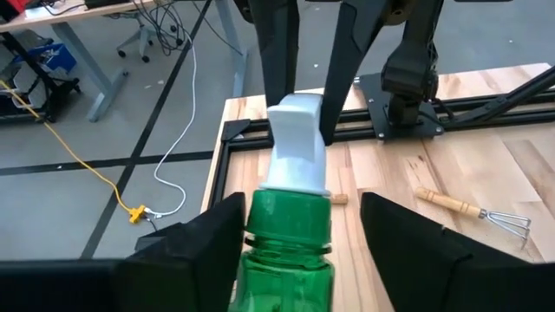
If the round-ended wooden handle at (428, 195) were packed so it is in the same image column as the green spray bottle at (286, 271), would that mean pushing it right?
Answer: No.
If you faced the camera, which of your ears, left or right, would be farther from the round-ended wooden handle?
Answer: Right.
